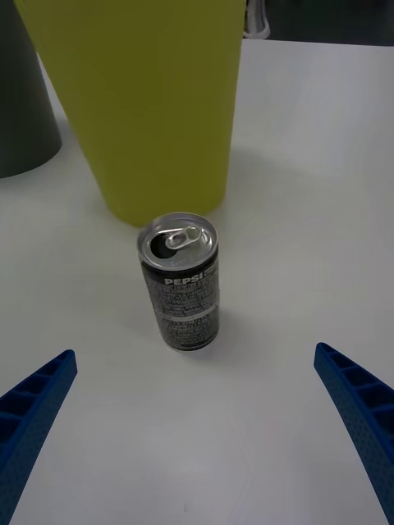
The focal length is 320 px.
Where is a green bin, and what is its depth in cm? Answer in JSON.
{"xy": [148, 107], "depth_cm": 26.1}
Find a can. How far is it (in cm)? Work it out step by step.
Position in the image: (182, 287)
Edges: (145, 282), (218, 281)
Size in pixels = sqrt((218 - 145)^2 + (282 - 281)^2) = 73 px
Physical size: about 4.9 cm
Depth = focal length * physical size / size in pixels = 320 * 4.9 / 73 = 21.5 cm
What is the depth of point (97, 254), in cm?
34.9
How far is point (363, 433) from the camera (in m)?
0.10
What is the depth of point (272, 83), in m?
0.64
